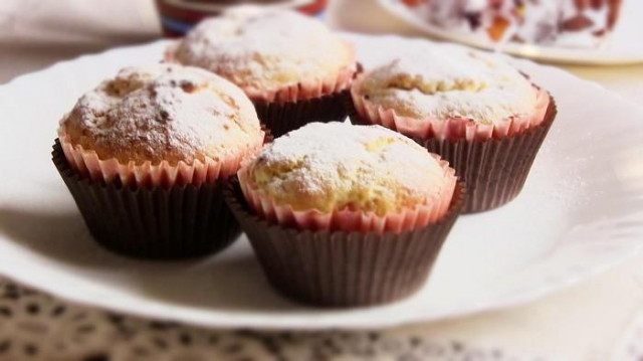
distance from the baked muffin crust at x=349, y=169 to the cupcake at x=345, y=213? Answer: ~0.7 inches
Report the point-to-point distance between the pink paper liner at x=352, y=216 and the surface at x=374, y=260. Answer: ~0.6 inches
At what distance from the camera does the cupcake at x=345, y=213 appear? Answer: ~16.2 inches
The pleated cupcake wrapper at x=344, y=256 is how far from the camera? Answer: ~16.3 inches
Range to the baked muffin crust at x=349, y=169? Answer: ~16.6 inches
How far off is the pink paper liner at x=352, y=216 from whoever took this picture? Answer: ~16.2 inches
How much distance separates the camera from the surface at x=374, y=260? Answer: ~16.4 inches
